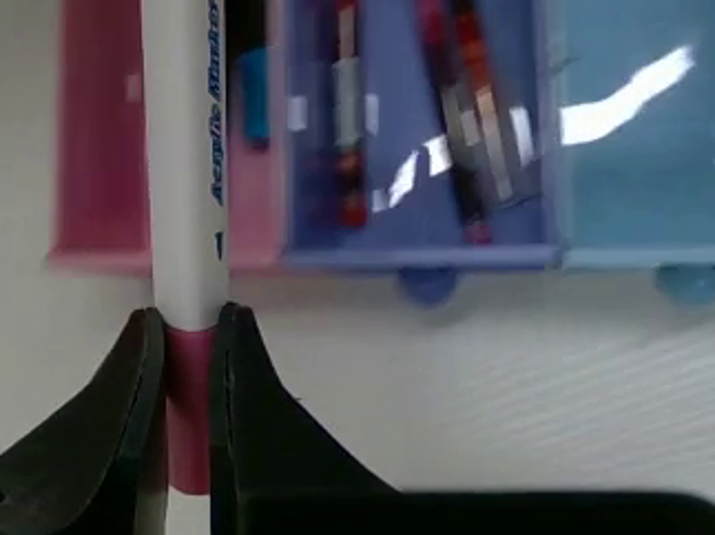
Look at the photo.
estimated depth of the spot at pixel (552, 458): 302 millimeters
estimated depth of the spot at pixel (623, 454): 298 millimeters
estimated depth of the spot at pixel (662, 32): 296 millimeters
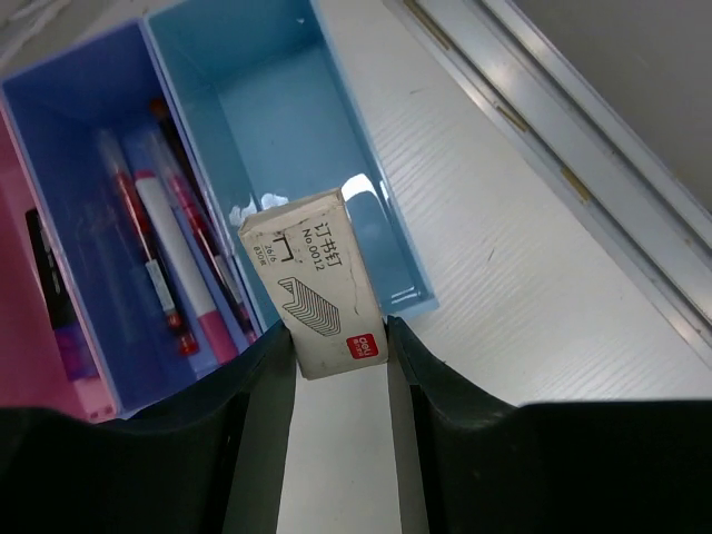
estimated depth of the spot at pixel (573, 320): 247 millimeters
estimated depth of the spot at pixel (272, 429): 104 millimeters
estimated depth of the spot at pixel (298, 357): 139 millimeters
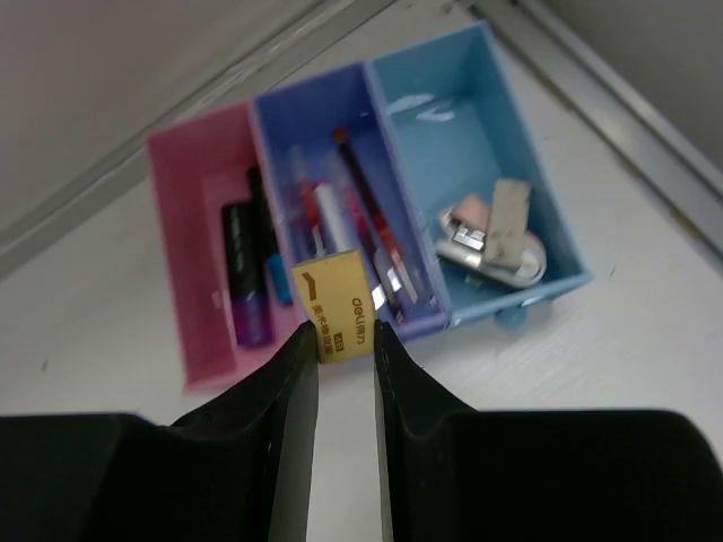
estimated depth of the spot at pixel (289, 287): 297 millimeters
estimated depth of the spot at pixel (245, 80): 374 millimeters
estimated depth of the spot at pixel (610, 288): 290 millimeters
